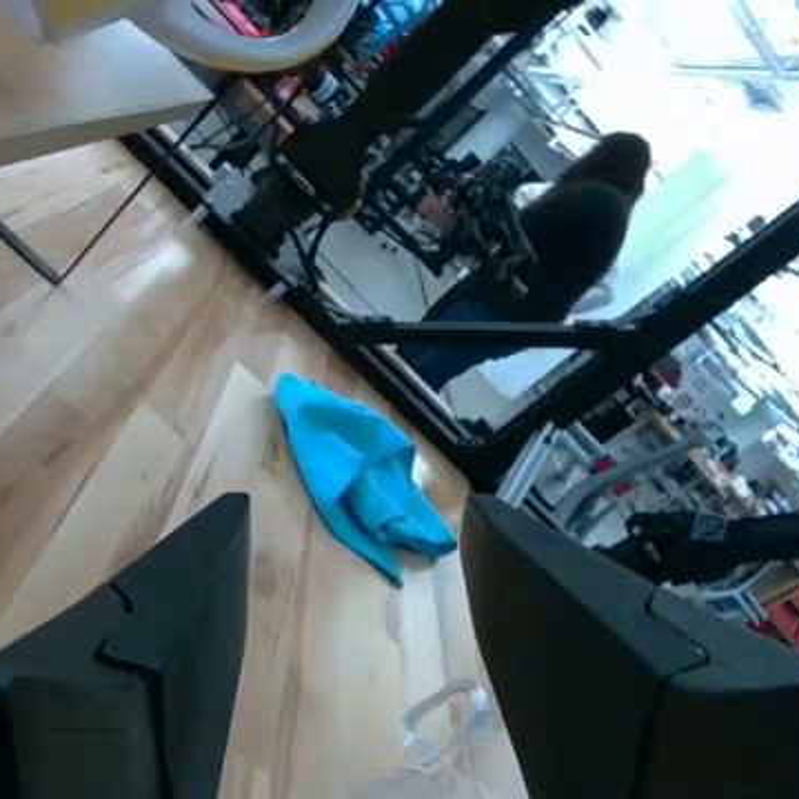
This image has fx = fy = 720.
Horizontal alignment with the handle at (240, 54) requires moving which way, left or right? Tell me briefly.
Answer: From what I can see, left.
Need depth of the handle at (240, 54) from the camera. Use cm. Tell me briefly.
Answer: Maybe 20.9 cm.
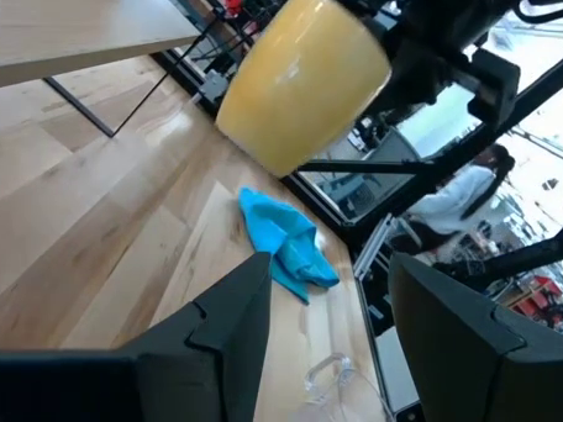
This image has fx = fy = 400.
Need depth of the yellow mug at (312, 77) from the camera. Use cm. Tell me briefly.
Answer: Maybe 23.7 cm.
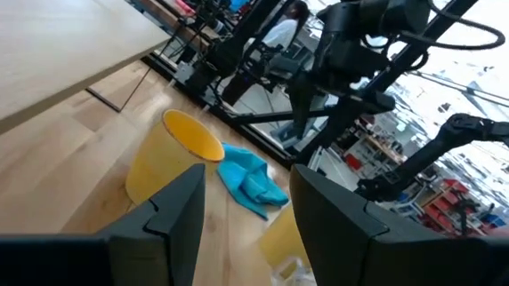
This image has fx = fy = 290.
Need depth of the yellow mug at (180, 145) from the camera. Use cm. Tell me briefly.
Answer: Maybe 29.6 cm.
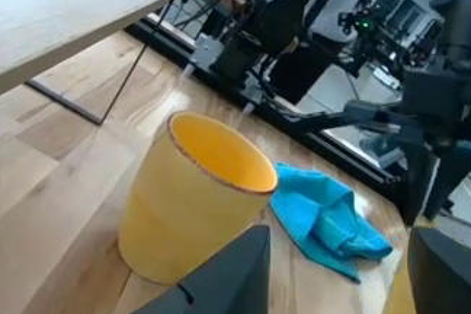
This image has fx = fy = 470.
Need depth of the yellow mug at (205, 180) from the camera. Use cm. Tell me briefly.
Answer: Maybe 29.2 cm.
